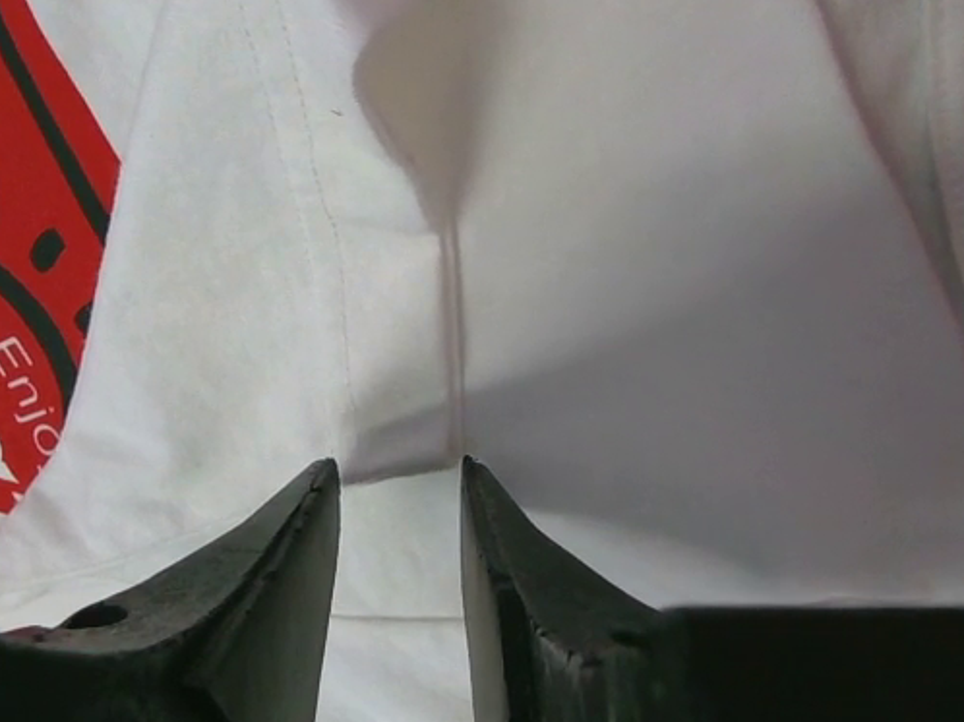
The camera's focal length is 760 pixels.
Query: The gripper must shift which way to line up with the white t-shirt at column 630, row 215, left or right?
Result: From what I can see, right.
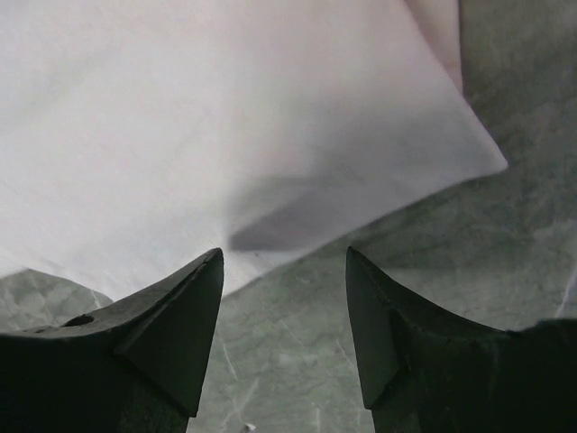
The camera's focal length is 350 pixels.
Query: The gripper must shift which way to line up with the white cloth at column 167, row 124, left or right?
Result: From what I can see, left.
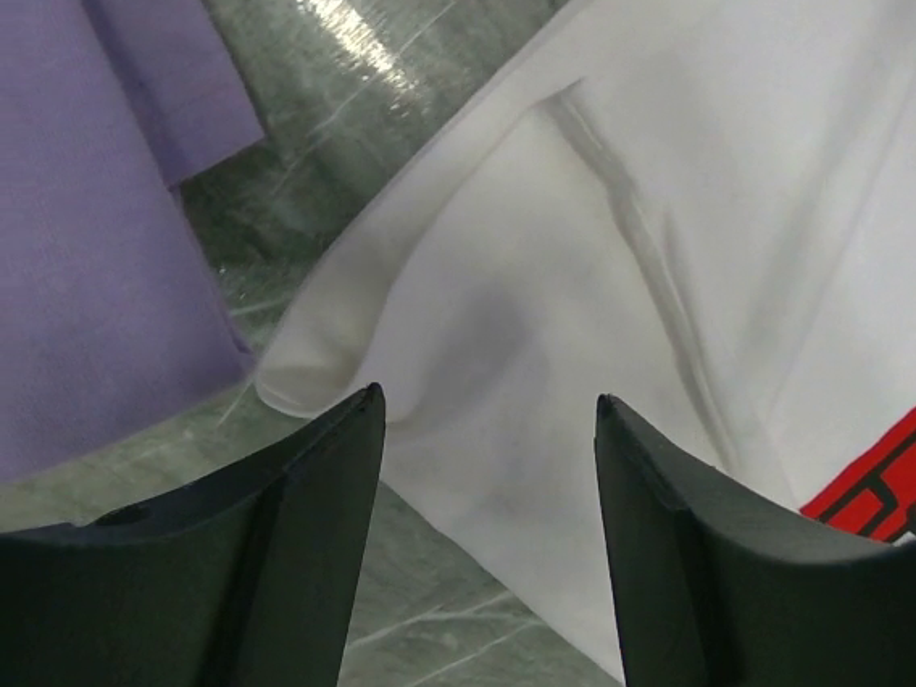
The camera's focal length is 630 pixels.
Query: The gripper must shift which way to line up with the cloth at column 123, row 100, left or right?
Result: From what I can see, left.
